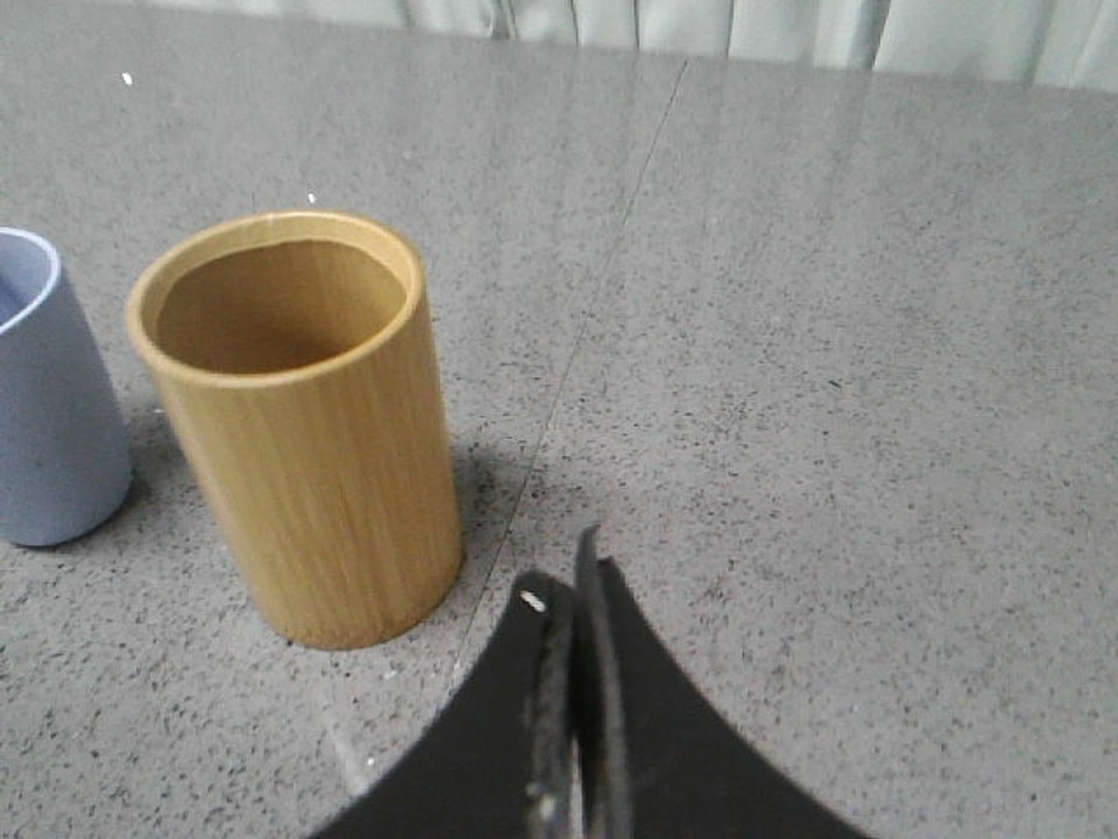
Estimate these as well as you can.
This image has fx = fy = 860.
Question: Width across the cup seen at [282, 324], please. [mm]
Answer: 76

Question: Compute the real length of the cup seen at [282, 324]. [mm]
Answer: 148

